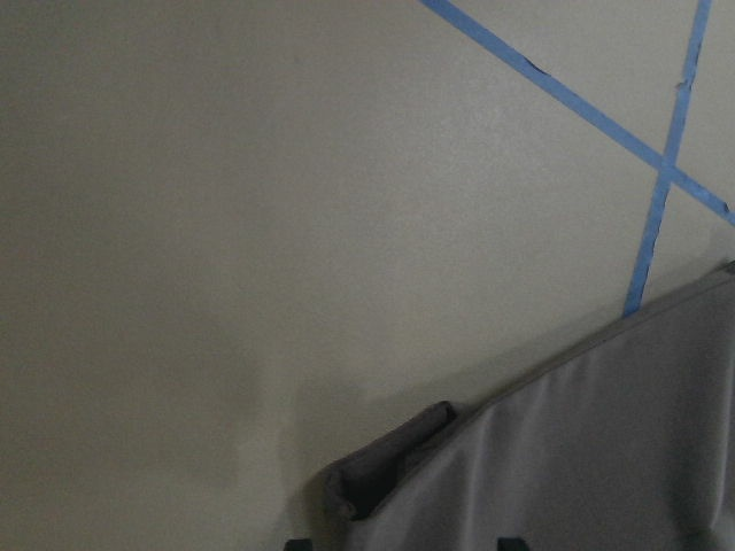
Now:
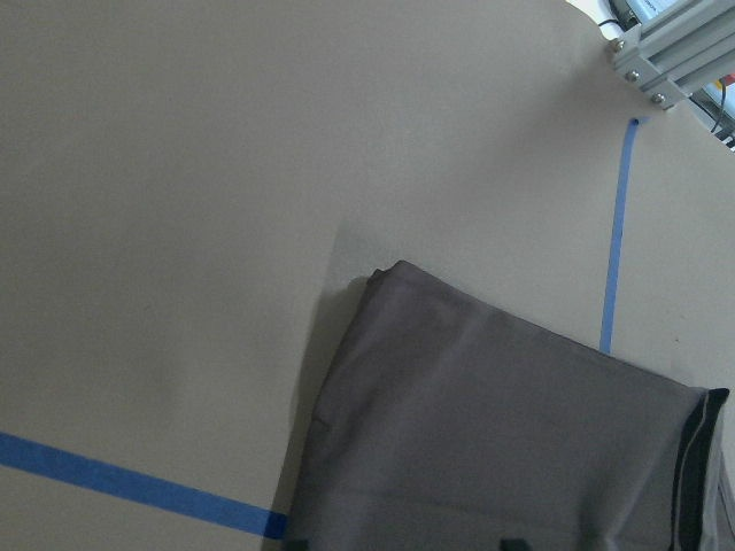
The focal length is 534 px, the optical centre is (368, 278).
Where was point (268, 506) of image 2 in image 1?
out of view
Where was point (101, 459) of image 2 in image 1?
out of view
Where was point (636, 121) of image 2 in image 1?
out of view
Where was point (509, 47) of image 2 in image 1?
out of view
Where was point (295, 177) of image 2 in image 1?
out of view
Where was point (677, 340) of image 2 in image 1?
out of view
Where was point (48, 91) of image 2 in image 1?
out of view
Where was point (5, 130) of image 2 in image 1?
out of view
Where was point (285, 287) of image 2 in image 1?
out of view
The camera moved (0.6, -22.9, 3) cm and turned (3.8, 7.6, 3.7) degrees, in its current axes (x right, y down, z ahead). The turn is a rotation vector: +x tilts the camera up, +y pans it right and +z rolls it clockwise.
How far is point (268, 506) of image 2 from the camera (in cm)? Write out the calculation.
Match in image 1: out of view, so can't triangulate
Estimated depth ≈ 22.6 cm
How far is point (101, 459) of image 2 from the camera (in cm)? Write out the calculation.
Match in image 1: out of view, so can't triangulate
Estimated depth ≈ 20.0 cm
